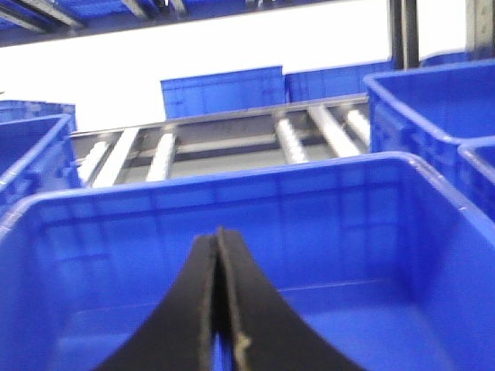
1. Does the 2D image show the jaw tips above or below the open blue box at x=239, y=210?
Below
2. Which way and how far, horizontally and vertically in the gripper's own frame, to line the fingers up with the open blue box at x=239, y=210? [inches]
Right: 1.2 inches and down: 6.3 inches
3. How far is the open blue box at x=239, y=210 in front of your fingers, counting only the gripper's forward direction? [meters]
About 0.321 meters
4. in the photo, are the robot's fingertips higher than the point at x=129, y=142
No
